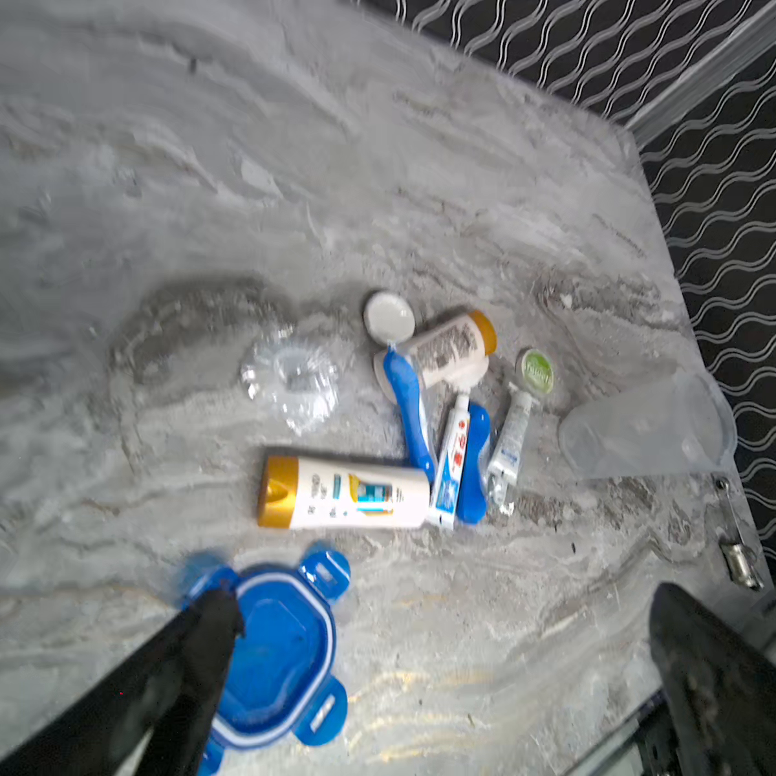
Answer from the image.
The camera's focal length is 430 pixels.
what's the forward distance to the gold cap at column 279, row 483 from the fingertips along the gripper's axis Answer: 15.2 cm
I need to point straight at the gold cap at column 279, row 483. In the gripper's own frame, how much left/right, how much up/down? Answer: Left 10.5 cm, then down 9.7 cm
